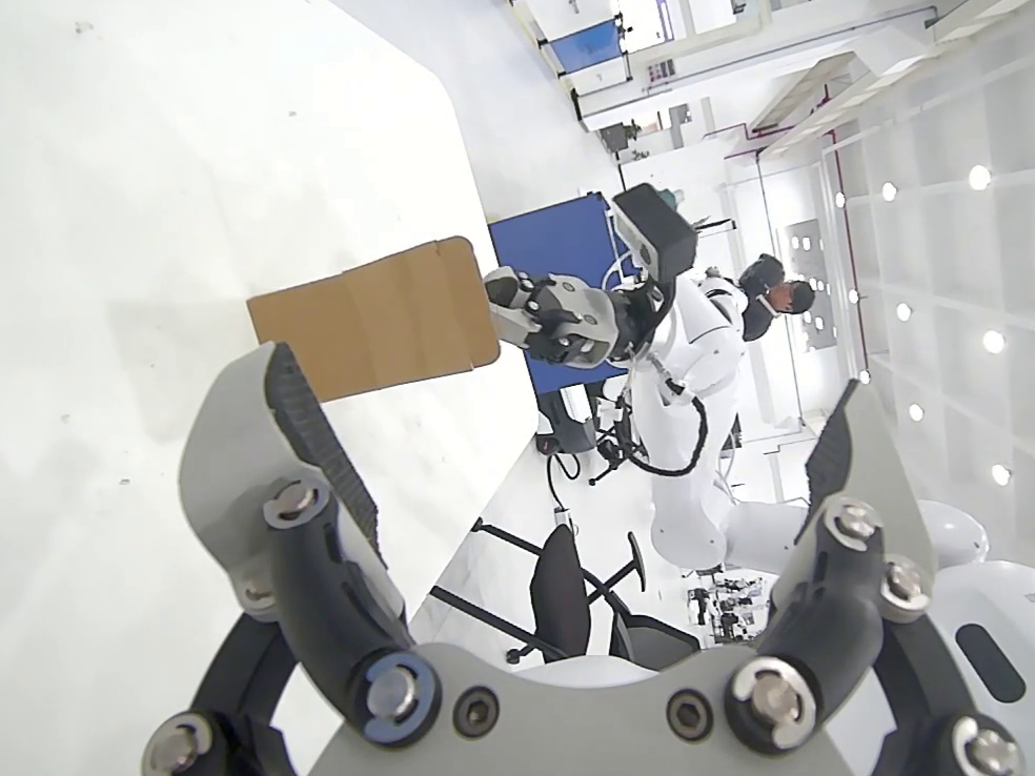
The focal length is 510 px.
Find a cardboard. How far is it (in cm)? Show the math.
Location: (403, 317)
Endpoints: (356, 267), (392, 385)
Span in the image = sqrt((392 - 356)^2 + (385 - 267)^2) = 123 px
Physical span: about 7.8 cm
Distance from the camera = focal length * physical span / span in the image = 510 * 7.8 / 123 = 32.3 cm
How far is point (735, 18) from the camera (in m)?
5.322
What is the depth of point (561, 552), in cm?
172.2
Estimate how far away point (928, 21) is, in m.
4.332
